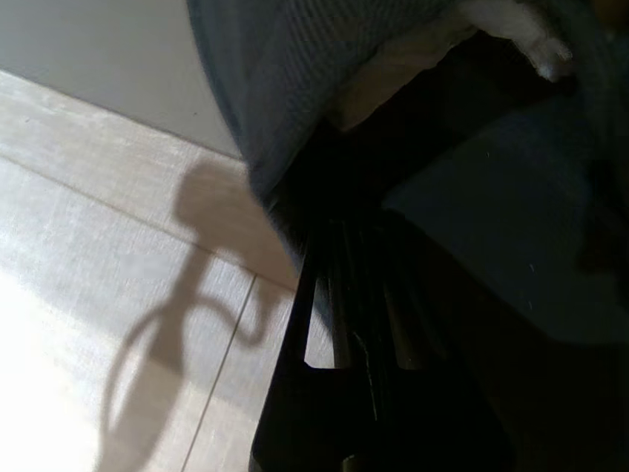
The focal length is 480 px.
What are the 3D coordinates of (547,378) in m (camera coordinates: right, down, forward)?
(0.094, 0.057, 0.191)

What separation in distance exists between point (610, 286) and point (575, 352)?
1.15 inches

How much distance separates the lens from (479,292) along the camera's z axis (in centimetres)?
19.4

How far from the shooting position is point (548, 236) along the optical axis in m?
0.18

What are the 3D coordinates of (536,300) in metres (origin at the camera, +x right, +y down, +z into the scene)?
(0.088, 0.026, 0.190)

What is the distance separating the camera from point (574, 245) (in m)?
0.18

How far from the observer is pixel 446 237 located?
0.19m

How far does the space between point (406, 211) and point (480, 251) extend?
3.4 cm

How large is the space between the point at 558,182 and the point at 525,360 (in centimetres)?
7.2

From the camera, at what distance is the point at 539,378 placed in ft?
0.63

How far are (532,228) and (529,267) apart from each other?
1.6 centimetres

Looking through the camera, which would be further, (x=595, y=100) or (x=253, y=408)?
(x=253, y=408)

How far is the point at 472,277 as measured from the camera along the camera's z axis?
0.636 ft

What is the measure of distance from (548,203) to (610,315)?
5.0 centimetres

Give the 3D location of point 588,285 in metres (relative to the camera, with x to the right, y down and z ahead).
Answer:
(0.106, 0.019, 0.184)

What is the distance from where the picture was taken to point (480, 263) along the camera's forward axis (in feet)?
0.63

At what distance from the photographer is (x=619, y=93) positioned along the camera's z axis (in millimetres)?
166

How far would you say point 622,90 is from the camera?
0.543ft
